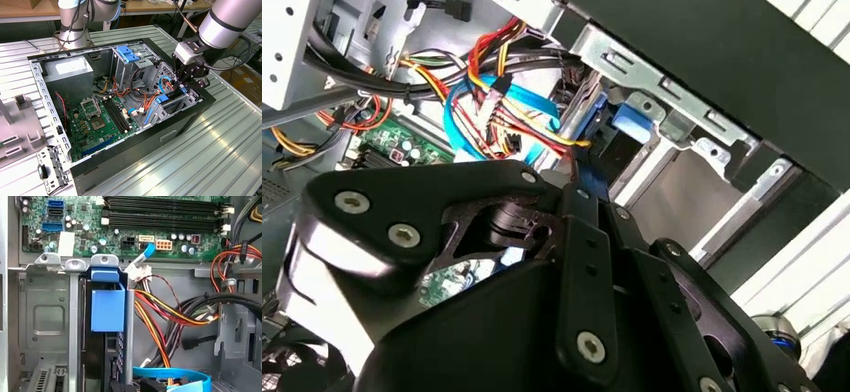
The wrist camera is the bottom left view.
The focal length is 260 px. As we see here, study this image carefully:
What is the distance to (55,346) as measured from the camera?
0.307 m

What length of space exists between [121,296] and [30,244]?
6.36 inches

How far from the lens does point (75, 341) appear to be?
0.535 ft

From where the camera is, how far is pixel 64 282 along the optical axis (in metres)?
0.304

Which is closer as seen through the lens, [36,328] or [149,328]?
[149,328]

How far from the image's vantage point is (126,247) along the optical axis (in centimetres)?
29.8

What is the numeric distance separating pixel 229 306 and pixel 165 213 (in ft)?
0.413

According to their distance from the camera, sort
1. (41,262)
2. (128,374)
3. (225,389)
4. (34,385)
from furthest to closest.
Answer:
(225,389), (34,385), (128,374), (41,262)

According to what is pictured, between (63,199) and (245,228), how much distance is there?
22.8 cm

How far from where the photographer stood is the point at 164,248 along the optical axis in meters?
0.302

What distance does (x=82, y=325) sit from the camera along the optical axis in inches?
6.46

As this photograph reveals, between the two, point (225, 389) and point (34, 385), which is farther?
point (225, 389)

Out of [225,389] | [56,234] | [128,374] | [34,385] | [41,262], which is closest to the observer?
[41,262]

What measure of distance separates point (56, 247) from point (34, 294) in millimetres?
62

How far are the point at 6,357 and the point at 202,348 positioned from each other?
26.3 centimetres

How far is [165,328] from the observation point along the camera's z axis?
320 millimetres

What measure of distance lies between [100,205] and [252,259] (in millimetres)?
175

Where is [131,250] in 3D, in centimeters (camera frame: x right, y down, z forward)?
(0.0, -5.0, 30.2)

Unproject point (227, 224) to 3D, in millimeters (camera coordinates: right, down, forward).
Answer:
(108, -78, 305)

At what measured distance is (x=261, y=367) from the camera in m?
0.336

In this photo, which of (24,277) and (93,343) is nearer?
(93,343)

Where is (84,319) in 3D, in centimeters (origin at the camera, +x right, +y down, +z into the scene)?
(-2.9, 1.6, 16.4)

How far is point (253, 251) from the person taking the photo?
0.969ft
